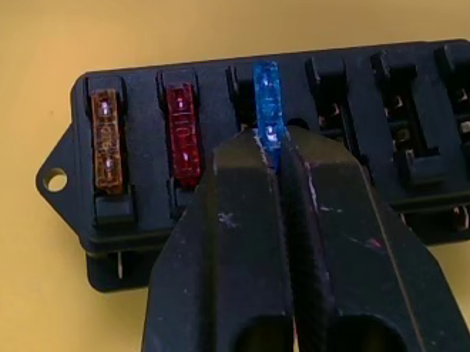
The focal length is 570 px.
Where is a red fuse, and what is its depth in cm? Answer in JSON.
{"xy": [180, 96], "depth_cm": 12.3}
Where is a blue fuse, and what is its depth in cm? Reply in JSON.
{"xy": [268, 91], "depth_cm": 10.0}
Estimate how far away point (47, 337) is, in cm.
12.8
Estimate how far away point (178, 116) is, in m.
0.121
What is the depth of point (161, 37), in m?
0.163
